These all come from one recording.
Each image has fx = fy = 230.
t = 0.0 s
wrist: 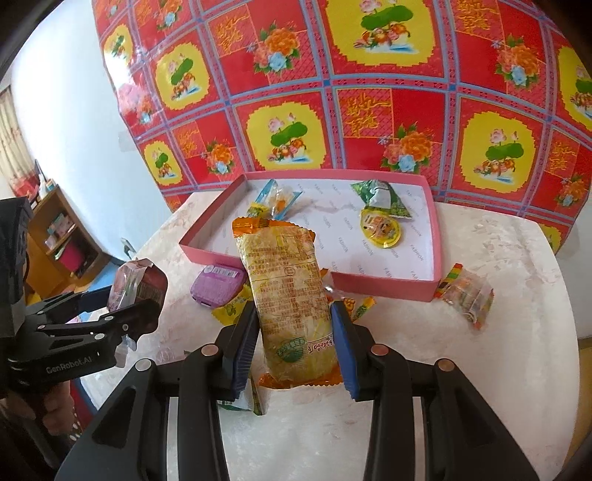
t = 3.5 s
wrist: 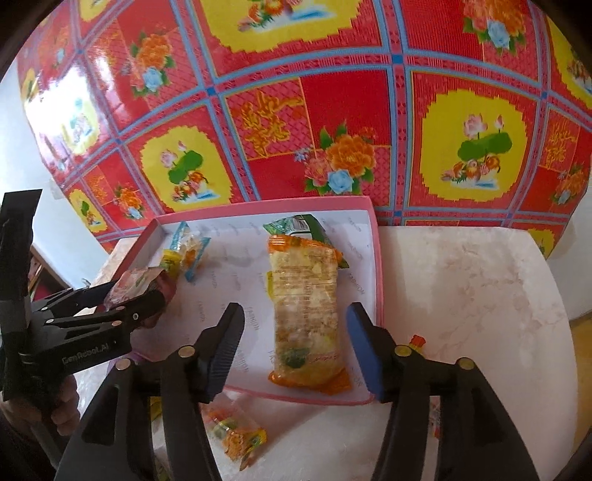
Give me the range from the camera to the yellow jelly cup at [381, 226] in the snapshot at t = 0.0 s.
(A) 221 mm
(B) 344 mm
A
